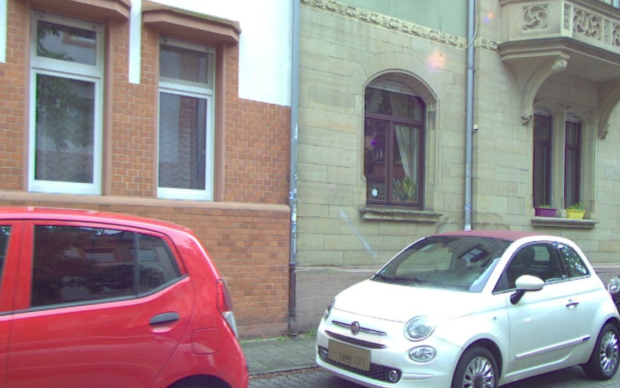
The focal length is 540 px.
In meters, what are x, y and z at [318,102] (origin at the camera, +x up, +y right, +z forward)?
(1.25, 0.11, 7.92)

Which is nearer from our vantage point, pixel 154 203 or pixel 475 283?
pixel 475 283

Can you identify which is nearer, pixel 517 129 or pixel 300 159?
pixel 300 159

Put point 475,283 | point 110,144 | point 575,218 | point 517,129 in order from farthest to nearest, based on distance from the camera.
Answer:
point 575,218 → point 517,129 → point 110,144 → point 475,283

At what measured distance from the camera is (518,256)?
5.62 m

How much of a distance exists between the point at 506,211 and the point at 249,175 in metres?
5.03

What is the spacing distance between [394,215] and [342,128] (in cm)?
158

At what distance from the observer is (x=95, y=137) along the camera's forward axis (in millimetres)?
6332

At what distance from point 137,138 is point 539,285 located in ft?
15.0

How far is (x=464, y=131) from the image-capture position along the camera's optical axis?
9394 mm

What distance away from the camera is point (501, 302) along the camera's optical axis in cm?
471

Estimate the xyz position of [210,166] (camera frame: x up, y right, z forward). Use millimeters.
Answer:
(341, -1300, 7080)

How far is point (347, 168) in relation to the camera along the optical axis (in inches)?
319

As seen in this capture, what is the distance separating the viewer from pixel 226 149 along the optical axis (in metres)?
6.99

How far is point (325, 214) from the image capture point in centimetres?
778

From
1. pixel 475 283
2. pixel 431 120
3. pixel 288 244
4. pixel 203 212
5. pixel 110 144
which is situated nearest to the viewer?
pixel 475 283

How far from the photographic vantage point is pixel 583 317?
219 inches

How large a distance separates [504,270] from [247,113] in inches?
152

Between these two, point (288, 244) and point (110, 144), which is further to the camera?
point (288, 244)

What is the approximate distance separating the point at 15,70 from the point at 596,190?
10.6m

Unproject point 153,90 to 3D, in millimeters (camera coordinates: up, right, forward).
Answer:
(1183, -1887, 6527)

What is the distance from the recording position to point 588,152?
11.3m

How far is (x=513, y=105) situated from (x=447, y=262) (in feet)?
15.1
